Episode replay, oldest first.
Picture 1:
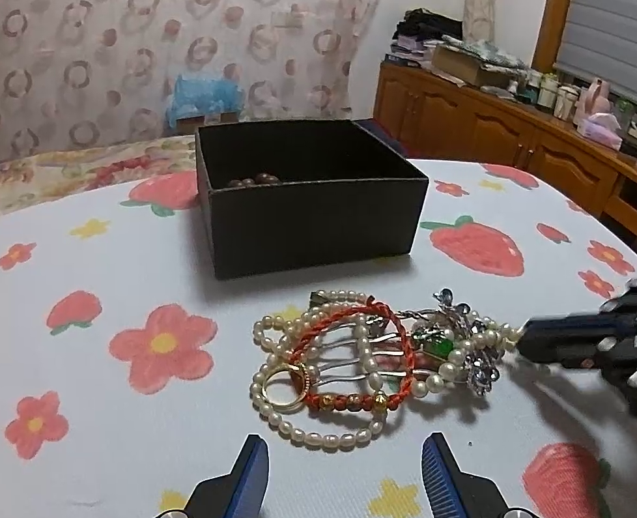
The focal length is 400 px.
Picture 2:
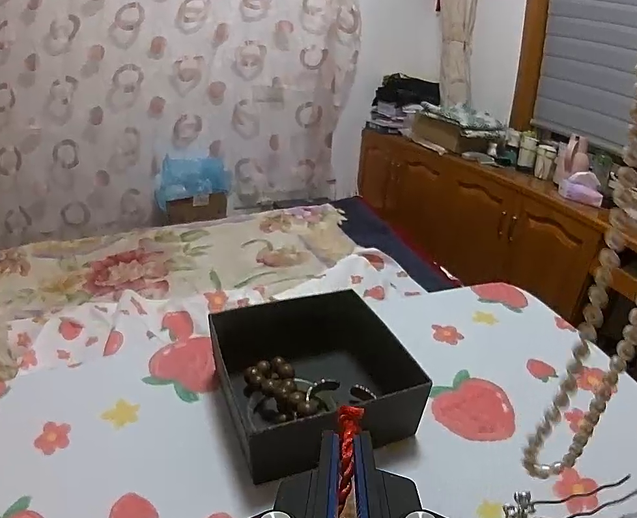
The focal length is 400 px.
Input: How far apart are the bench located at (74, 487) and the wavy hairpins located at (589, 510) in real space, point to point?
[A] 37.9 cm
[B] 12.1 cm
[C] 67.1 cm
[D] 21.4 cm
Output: [A] 37.9 cm
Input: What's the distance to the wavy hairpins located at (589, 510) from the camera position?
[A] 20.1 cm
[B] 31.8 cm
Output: [A] 20.1 cm
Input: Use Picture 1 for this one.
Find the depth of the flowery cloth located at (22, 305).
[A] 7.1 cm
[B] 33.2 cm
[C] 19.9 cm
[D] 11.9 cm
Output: [C] 19.9 cm
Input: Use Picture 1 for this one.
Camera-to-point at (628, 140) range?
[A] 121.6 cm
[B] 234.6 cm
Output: [A] 121.6 cm
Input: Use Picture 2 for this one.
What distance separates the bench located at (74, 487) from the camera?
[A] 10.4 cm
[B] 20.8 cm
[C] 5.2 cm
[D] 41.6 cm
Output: [B] 20.8 cm
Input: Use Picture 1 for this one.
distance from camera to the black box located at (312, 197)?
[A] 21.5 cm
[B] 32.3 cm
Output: [A] 21.5 cm
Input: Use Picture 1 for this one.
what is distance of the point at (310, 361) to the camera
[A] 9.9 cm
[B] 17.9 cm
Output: [B] 17.9 cm
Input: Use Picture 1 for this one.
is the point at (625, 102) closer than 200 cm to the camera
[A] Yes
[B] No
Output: [A] Yes
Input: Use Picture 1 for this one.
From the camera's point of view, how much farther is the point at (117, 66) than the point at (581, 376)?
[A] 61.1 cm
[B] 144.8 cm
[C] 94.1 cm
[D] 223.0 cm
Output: [B] 144.8 cm
